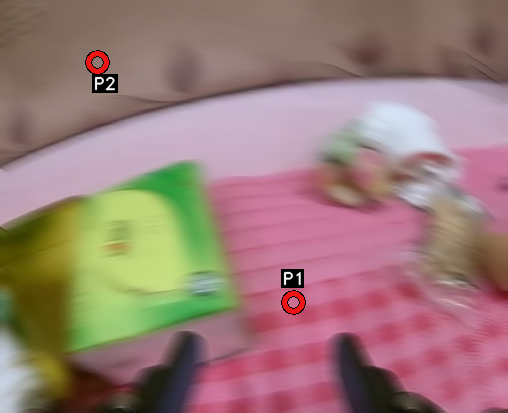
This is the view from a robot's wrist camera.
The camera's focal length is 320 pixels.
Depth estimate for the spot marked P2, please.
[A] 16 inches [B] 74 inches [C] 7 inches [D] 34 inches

A

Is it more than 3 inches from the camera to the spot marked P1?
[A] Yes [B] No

A

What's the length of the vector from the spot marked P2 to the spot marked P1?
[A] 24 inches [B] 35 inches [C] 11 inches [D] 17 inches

D

